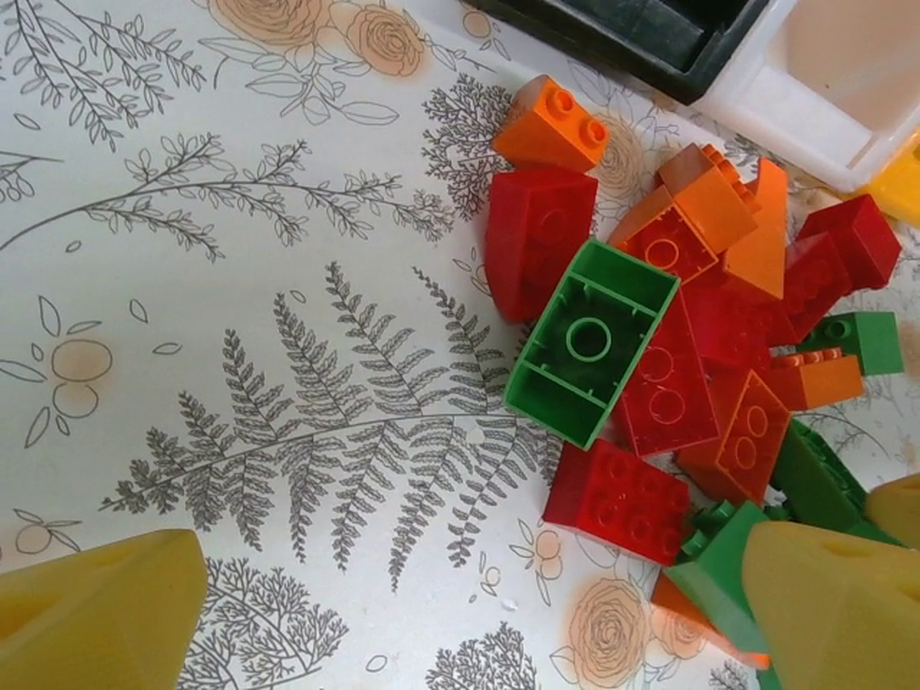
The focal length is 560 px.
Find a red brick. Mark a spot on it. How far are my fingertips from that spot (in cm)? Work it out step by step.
Where the fingertips would meet: pixel (475, 550), depth ≈ 9.4 cm
Red brick: pixel (621, 499), depth ≈ 19.4 cm
Ahead = object depth - fingertip depth = 19.4 - 9.4 = 10.0 cm
Right of the fingertips ≈ 5.3 cm
Down from the fingertips ≈ 1.9 cm
Distance = √(ahead² + right² + down²) = √(10.0² + 5.3² + 1.9²) = 11.5 cm
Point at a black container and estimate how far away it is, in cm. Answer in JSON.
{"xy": [634, 29], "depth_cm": 21.1}
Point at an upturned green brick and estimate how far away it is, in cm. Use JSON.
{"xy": [594, 339], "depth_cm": 17.2}
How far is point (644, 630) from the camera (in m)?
0.216
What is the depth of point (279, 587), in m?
0.156
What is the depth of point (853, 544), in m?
0.080
